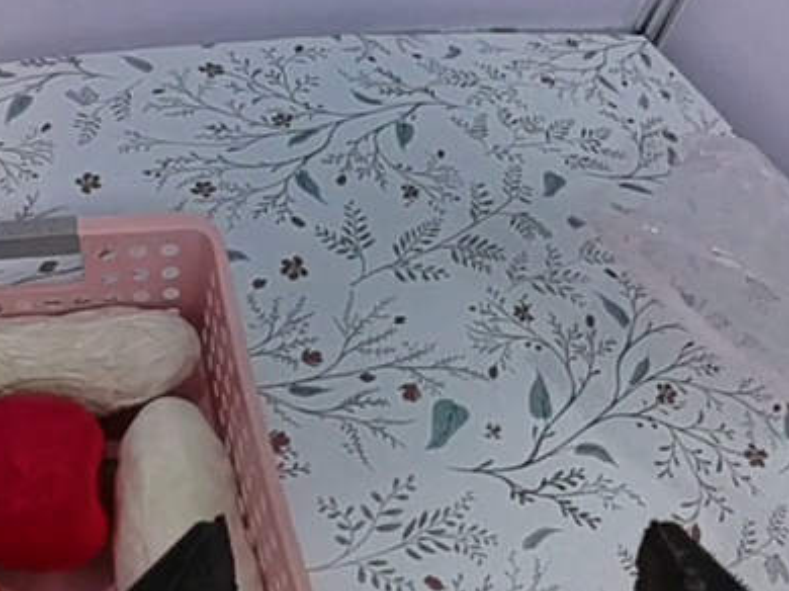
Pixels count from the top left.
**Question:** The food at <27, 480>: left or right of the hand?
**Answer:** Left

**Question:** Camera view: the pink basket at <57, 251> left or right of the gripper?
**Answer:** Left

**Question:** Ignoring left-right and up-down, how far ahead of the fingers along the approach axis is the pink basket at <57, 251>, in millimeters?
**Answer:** 173 millimeters

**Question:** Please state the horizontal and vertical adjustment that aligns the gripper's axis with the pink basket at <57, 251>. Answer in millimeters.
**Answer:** Left: 165 millimeters, down: 46 millimeters

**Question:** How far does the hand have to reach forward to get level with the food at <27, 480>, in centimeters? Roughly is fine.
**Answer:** 8 centimeters

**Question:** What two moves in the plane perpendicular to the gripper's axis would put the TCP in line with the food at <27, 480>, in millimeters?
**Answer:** Left: 147 millimeters, down: 89 millimeters

